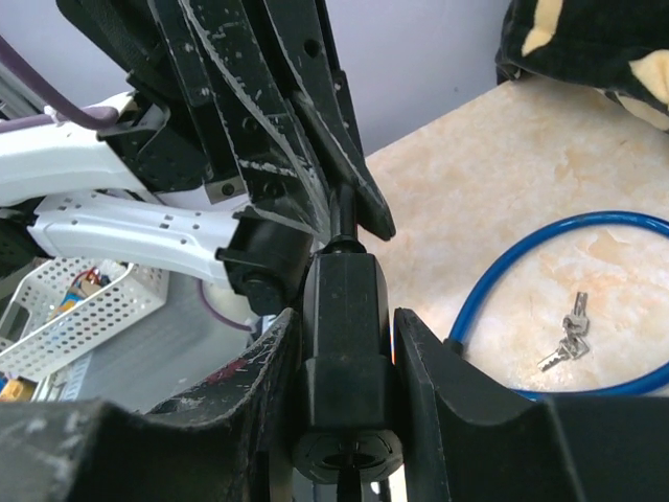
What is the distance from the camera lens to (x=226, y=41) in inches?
6.73

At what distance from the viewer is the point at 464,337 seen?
401 mm

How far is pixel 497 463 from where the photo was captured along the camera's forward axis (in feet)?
0.159

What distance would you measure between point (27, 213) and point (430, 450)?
46.5 centimetres

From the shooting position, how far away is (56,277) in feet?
2.835

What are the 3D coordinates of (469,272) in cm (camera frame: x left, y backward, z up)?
(-13.8, -45.0, -2.2)

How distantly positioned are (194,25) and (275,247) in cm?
25.8

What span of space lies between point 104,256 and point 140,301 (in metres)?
0.265

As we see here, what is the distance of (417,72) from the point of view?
2.123 feet

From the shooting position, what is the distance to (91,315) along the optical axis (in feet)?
2.287

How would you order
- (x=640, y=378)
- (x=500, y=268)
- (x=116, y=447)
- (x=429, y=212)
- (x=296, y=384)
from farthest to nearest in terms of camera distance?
1. (x=429, y=212)
2. (x=500, y=268)
3. (x=640, y=378)
4. (x=296, y=384)
5. (x=116, y=447)

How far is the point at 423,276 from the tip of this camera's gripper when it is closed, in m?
0.343

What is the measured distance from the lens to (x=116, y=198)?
45.2cm

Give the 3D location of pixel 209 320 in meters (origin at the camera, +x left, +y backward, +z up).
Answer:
(0.169, -0.631, -0.095)

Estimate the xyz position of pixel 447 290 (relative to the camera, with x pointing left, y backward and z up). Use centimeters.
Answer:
(-11.5, -45.1, -4.0)

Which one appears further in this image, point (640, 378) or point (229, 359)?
point (229, 359)

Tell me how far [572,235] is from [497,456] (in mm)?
419

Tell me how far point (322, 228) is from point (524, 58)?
419mm

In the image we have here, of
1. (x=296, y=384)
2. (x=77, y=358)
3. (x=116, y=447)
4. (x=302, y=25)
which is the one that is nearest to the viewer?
(x=116, y=447)

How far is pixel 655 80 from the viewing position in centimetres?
34.6

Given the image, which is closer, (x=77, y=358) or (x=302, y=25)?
(x=302, y=25)

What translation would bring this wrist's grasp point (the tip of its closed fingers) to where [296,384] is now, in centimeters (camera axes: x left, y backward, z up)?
(1.6, 4.4, -0.9)

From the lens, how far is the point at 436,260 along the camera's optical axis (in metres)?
0.482

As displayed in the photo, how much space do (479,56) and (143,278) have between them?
0.588 metres

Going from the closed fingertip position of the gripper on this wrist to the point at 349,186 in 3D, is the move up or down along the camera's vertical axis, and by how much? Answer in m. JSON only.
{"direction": "up", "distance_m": 0.044}

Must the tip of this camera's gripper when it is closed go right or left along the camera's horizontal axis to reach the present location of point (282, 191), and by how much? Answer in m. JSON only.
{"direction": "left", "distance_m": 0.029}
